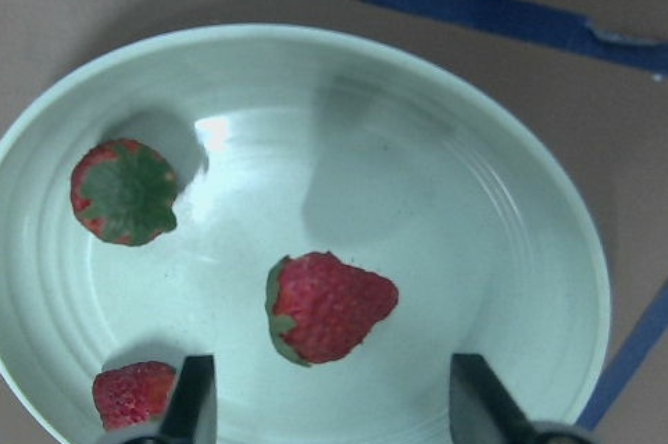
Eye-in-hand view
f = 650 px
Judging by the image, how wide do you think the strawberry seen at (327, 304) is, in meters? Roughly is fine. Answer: Approx. 0.04 metres.
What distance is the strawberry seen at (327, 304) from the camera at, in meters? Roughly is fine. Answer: Approx. 0.20 metres.
